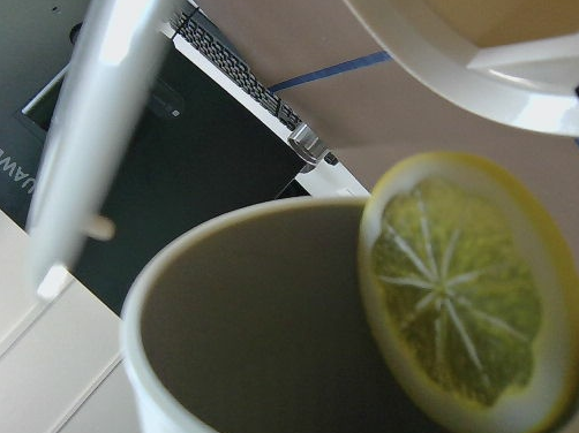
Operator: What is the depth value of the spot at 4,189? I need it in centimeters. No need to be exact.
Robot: About 68 cm.
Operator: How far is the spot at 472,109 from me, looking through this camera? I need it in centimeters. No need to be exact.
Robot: Depth: 16 cm.
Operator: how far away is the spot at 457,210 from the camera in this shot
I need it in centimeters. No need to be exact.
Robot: It's roughly 10 cm from the lens.
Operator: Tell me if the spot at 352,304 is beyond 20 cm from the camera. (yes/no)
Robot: no
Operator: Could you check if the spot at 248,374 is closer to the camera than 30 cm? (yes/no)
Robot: yes
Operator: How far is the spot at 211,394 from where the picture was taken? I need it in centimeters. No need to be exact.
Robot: Approximately 13 cm.
